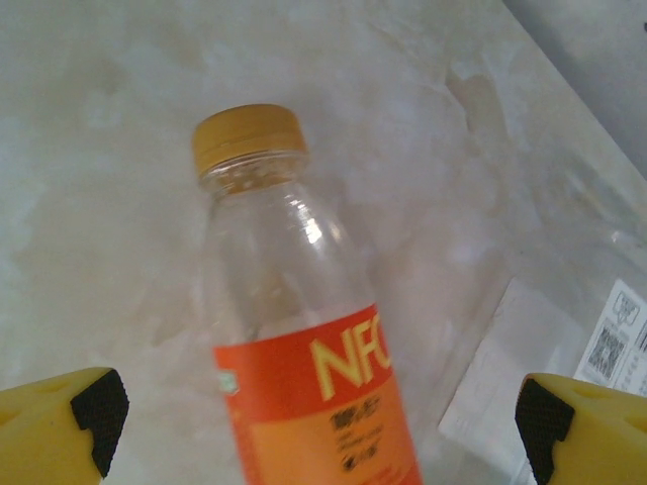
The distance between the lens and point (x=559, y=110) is 22.0 centimetres.
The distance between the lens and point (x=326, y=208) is 17.7 centimetres.
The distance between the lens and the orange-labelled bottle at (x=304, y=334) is 11.2 centimetres.
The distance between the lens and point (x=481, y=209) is 20.1 centimetres.
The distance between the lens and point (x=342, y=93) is 18.3 centimetres.
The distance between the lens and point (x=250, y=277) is 11.9 centimetres.
